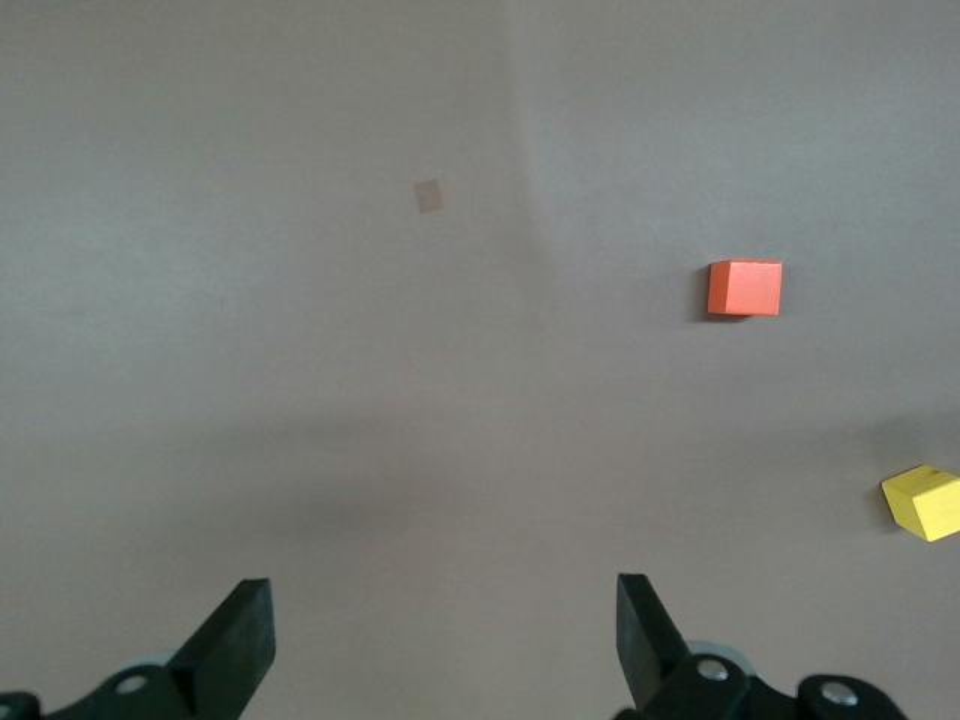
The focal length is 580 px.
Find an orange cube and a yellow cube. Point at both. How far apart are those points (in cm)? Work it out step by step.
Orange cube: at (744, 285), depth ~ 52.3 cm
Yellow cube: at (921, 494), depth ~ 54.3 cm
Gap in the image plane ~ 26.2 cm
Depth gap = 54.3 - 52.3 = 2.0 cm
Distance = sqrt(gap in the image plane**2 + depth gap**2) = sqrt(26.2**2 + 2.0**2) = 26.3 cm
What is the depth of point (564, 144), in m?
0.557
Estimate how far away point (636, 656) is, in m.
0.133
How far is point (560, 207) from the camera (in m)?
0.564
